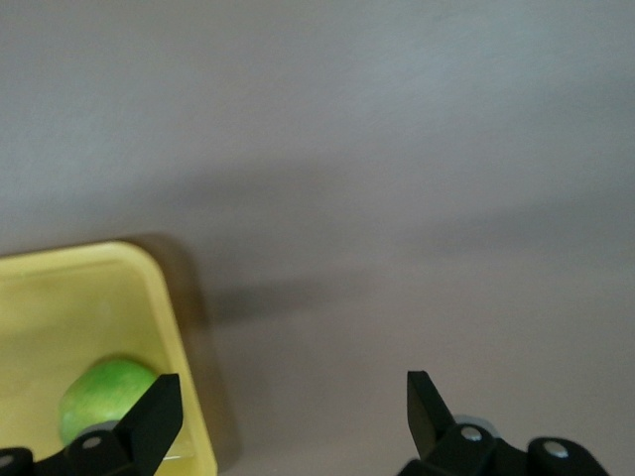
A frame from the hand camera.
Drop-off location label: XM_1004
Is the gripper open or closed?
Open
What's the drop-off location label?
XM_1004
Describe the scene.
A yellow tray holding a round green fruit sits at the lower left on a plain grey surface. Two black gripper fingers reach in from the bottom edge, one of them partly covering the fruit. The rest of the surface is empty apart from soft shadows.
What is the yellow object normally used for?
It is normally used for holding or carrying things.
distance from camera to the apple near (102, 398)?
12.1 in
